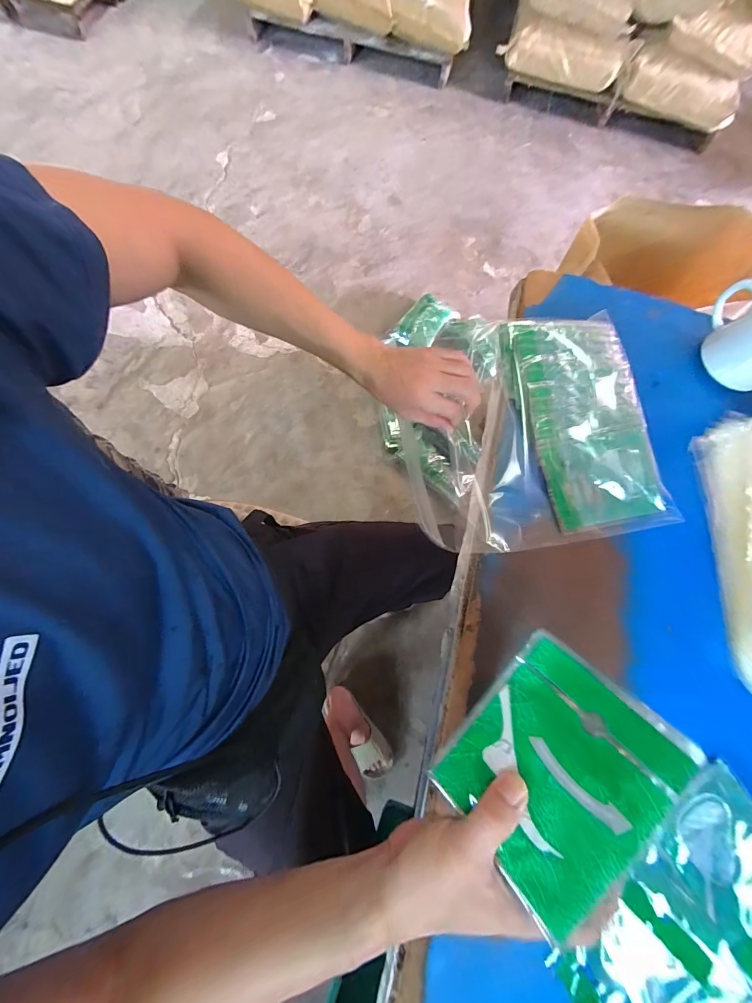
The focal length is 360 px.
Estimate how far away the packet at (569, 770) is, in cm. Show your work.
Endpoints: (698, 746), (546, 941)
Physical size: about 16.2 cm
Size in pixels = sqrt((698 - 546)^2 + (941 - 746)^2) = 247 px
Distance = focal length * physical size / size in pixels = 360 * 16.2 / 247 = 23.6 cm
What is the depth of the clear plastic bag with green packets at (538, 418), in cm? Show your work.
Endpoints: (400, 435), (649, 437)
Physical size: about 31.6 cm
Size in pixels = sqrt((649 - 400)^2 + (437 - 435)^2) = 249 px
Distance = focal length * physical size / size in pixels = 360 * 31.6 / 249 = 45.7 cm
